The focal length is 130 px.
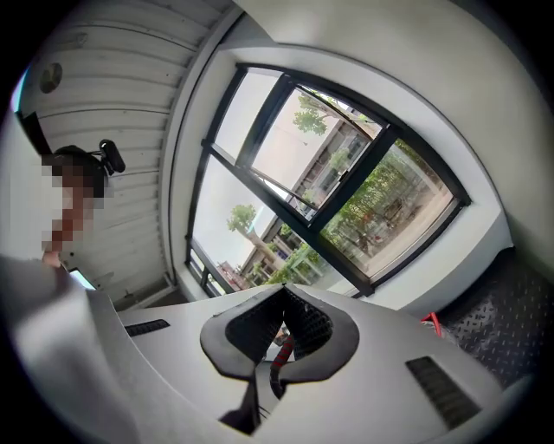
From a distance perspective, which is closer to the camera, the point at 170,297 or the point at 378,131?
the point at 378,131

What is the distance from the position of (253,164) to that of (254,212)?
470 mm

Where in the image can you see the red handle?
(436, 326)

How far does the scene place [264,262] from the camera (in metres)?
1.44

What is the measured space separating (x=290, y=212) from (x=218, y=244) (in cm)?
130.1

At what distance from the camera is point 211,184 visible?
147.1cm

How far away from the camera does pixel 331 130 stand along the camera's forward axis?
29.97 inches

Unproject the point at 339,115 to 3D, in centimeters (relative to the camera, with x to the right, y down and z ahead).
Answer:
(39.1, -72.2, 70.6)

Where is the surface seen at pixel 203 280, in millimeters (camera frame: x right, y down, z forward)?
(-1474, 1105, 2125)

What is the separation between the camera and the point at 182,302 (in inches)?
90.95

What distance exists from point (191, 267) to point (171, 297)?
3.352 ft

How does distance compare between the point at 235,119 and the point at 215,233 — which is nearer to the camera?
the point at 235,119

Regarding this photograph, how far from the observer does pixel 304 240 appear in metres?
0.92

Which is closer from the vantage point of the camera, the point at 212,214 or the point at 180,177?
the point at 180,177

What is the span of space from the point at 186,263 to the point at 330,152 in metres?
3.17

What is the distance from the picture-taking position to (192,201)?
1649 mm

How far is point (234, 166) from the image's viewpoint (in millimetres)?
1064

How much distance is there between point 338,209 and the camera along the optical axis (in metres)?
0.81
